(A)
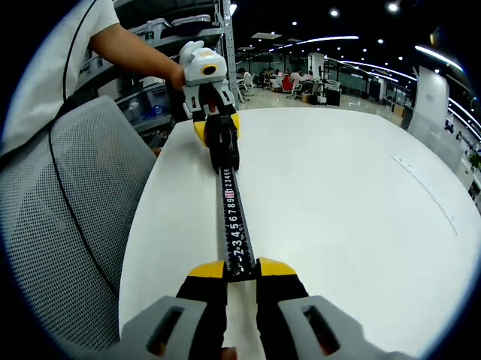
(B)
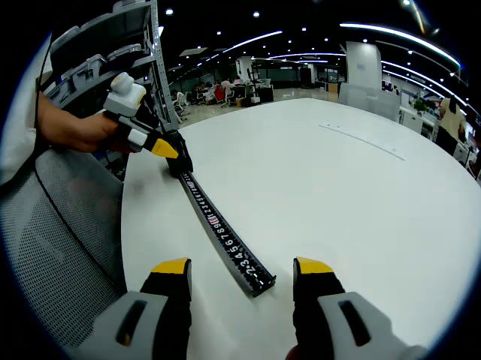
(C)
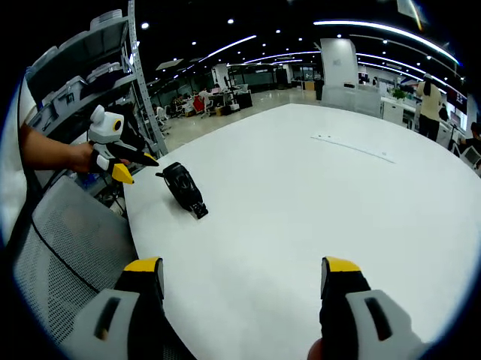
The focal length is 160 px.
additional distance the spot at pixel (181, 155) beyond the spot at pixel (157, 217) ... 25 centimeters
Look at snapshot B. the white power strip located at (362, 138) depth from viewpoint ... 35 centimeters
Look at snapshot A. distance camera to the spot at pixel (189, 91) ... 25 centimeters
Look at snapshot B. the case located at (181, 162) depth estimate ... 29 centimeters
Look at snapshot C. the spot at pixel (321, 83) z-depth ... 392 centimeters
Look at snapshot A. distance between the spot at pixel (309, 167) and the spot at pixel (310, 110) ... 45 centimeters
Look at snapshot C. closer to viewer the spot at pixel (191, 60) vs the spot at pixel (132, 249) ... the spot at pixel (132, 249)
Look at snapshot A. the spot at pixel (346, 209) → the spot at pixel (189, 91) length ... 33 centimeters
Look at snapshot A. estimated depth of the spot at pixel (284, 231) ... 17 centimeters
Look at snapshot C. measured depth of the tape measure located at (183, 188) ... 28 centimeters
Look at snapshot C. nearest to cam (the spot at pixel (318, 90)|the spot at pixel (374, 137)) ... the spot at pixel (374, 137)
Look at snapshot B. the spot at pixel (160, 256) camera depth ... 16 centimeters
